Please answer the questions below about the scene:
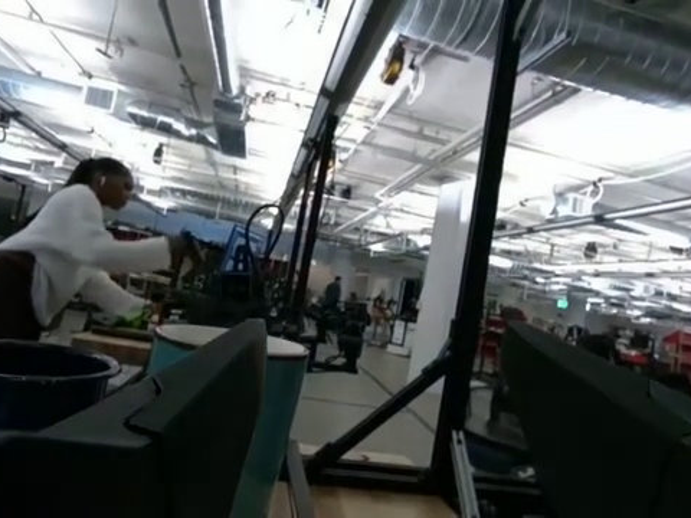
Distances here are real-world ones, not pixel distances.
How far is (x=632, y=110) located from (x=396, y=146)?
2.181 metres

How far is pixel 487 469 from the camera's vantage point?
2.835 feet

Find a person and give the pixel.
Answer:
[61,266]

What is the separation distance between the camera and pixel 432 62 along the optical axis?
12.100 ft

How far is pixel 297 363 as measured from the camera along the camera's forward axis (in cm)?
28.3

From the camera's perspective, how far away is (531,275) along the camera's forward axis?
5.386 metres

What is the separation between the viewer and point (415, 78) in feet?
12.066

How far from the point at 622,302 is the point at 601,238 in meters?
0.765

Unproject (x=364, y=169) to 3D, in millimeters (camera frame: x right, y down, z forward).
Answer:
(229, -1050, 5456)

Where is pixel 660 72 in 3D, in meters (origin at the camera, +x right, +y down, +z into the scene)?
(1.802, -1.068, 2.626)

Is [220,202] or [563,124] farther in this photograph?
[220,202]

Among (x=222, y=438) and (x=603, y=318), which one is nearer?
(x=222, y=438)

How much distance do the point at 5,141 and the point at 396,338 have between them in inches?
192.97

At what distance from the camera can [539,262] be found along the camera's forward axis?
539.3 centimetres

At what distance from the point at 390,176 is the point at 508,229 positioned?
5.039ft

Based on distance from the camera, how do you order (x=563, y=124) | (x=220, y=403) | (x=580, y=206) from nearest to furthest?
(x=220, y=403)
(x=563, y=124)
(x=580, y=206)

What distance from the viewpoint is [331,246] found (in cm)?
571.4

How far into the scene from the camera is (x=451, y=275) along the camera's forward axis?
4866mm
